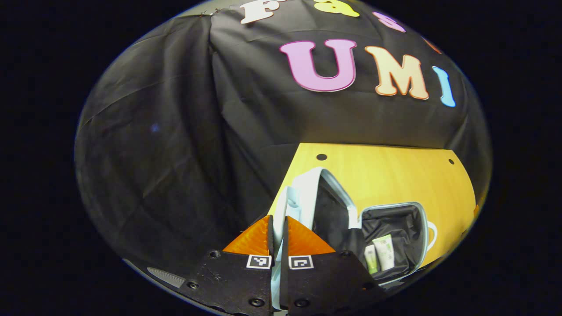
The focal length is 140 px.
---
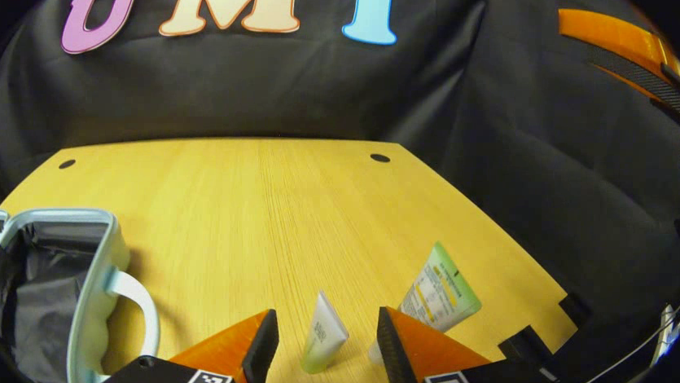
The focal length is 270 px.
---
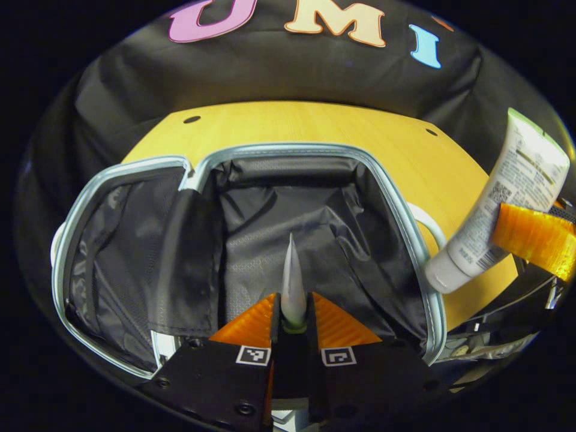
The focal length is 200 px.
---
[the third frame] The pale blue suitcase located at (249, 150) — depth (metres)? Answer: 0.228 meters
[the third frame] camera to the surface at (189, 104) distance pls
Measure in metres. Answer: 0.480 meters
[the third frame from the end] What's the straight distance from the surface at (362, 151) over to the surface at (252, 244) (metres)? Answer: 0.663 meters
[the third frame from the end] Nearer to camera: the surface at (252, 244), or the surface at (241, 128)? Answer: The surface at (252, 244)
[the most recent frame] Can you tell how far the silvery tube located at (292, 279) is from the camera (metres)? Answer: 0.118 meters
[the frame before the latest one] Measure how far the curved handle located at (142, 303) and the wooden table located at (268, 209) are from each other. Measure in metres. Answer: 0.254 meters
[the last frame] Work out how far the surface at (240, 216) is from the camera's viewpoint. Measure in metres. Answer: 0.235 meters
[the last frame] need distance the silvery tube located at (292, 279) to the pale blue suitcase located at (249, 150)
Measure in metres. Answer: 0.186 meters
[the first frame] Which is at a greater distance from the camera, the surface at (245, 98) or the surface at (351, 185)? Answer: The surface at (245, 98)
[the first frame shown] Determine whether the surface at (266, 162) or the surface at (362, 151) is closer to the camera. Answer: The surface at (362, 151)
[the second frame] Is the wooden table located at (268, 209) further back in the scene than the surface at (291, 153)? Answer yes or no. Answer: No
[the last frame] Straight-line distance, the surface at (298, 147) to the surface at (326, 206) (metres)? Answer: 0.094 meters
